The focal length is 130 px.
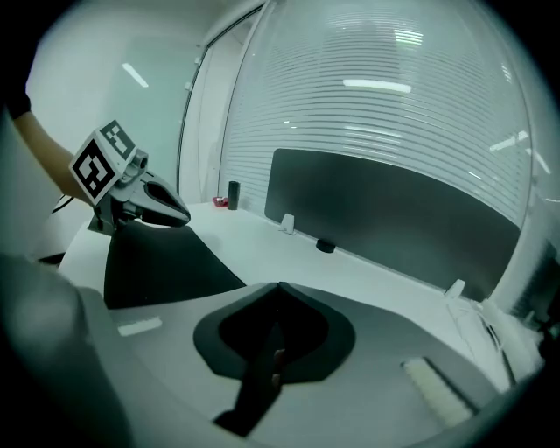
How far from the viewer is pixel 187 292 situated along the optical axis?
14.6 cm

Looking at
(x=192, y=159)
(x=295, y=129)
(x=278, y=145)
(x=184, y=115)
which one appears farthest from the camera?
(x=192, y=159)

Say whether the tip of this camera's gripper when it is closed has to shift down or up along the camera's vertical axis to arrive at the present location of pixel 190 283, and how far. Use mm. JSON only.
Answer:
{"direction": "down", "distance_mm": 43}

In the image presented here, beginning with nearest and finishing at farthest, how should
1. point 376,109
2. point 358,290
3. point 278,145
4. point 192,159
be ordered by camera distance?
point 358,290, point 376,109, point 278,145, point 192,159

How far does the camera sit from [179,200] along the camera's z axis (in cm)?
20.2

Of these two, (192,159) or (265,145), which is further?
(192,159)

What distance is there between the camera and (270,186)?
0.433m

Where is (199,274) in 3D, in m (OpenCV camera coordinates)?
(-0.125, 0.090, 0.184)

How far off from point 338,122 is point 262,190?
0.343m

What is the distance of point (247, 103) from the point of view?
482 millimetres

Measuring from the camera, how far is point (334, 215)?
329 millimetres

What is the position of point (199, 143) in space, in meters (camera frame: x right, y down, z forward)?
(-1.083, -1.023, 1.535)

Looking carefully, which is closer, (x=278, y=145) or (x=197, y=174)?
(x=278, y=145)

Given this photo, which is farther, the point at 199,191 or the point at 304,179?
the point at 199,191

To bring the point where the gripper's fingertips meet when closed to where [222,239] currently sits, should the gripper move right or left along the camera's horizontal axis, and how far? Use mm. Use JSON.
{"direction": "left", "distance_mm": 130}

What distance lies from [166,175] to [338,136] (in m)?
1.636

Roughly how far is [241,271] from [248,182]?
41.0 cm

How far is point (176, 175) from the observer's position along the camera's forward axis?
4.080 ft

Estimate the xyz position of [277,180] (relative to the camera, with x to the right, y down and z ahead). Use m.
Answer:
(-0.002, -0.119, 0.413)

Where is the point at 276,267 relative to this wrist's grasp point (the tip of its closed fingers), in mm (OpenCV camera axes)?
(2, 43, 142)

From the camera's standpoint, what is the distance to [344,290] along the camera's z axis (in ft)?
0.675

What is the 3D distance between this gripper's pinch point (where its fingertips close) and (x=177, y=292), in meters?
0.144

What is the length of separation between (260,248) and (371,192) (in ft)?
0.955

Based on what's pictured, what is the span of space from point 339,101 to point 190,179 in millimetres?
1952

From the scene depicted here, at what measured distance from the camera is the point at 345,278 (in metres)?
0.238

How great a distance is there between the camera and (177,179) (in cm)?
126.7

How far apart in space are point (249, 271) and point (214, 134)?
6.930 feet
